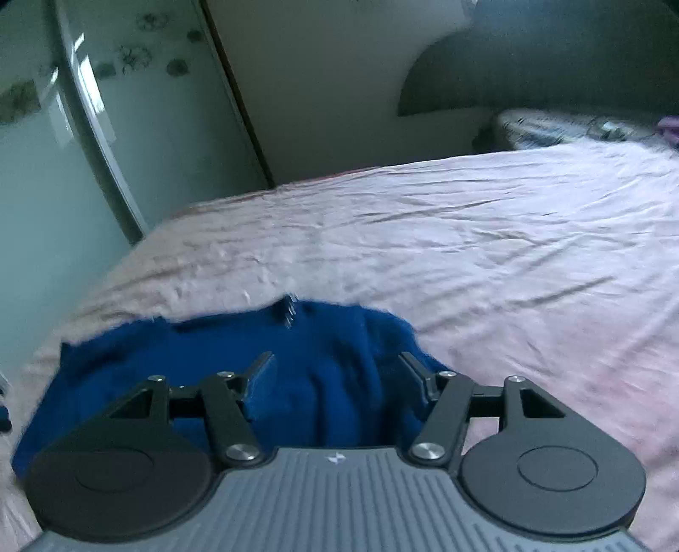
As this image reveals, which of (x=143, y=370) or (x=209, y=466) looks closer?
(x=209, y=466)

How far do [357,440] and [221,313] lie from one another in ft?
0.715

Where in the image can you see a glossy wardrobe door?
[51,169]

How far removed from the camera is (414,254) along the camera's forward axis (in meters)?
0.308

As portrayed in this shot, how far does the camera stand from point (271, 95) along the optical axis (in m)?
1.291

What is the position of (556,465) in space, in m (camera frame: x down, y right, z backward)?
(0.036, 0.044, -0.044)

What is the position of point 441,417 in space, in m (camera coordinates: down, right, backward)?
(0.032, 0.025, -0.069)

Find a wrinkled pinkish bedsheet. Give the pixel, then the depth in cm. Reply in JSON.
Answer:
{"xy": [509, 254], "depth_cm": 26.1}

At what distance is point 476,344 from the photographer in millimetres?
200

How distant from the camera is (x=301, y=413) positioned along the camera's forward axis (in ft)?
0.581

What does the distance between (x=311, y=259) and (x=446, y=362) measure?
207mm

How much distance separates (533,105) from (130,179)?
4.994 ft

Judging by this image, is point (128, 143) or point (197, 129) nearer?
point (128, 143)

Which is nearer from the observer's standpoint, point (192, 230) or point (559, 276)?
point (559, 276)

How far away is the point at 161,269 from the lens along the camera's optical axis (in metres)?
0.482

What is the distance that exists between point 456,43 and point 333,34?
1.659 feet

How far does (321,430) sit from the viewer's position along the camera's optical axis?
16.5 centimetres

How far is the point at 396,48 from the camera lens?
99.6cm

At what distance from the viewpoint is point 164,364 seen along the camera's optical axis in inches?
10.28
